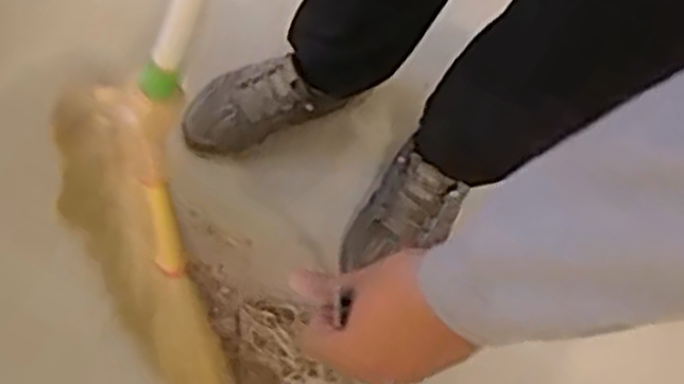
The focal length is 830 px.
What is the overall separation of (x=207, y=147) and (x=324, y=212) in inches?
7.18

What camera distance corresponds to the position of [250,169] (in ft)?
3.791

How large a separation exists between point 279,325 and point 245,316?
0.051 metres

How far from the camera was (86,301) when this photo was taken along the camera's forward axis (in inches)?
41.79

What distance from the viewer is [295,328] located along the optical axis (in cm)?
105.5

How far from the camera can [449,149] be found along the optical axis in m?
0.970

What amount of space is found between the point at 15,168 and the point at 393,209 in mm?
503

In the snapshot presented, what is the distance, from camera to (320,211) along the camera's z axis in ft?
3.791

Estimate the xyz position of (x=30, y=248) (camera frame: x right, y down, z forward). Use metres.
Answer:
(-0.409, 0.077, 1.048)

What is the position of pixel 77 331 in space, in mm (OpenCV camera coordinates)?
(-343, 182, 1050)

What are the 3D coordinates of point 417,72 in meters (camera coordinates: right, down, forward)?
(0.099, -0.167, 1.190)

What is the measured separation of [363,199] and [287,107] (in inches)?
6.90

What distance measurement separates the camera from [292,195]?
1158mm

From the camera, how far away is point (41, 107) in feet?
3.665

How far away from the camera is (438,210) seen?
3.512 ft

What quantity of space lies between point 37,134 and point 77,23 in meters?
0.186

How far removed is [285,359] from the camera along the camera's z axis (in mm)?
1018
